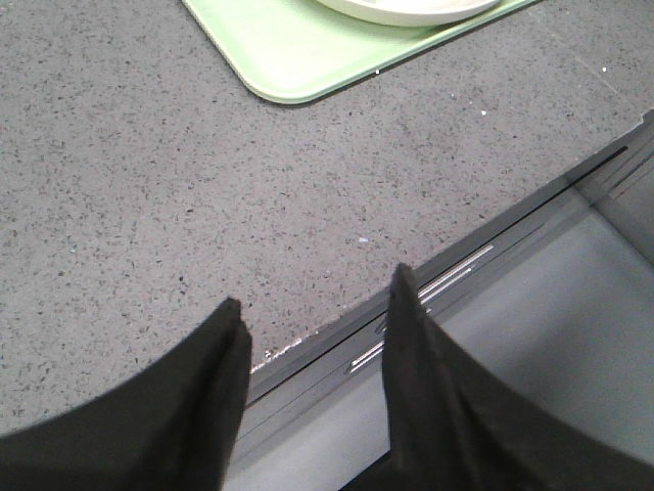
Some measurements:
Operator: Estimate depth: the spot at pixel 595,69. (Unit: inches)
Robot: About 15.4 inches from the camera.
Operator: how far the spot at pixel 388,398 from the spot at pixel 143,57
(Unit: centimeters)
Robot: 30.2 centimeters or so.
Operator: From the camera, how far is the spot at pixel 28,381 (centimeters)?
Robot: Depth: 23.7 centimeters.
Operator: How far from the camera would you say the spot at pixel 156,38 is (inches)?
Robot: I'd say 13.7 inches.
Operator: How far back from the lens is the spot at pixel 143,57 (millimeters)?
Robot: Roughly 339 millimeters from the viewpoint.
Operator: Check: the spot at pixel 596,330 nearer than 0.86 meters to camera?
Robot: no
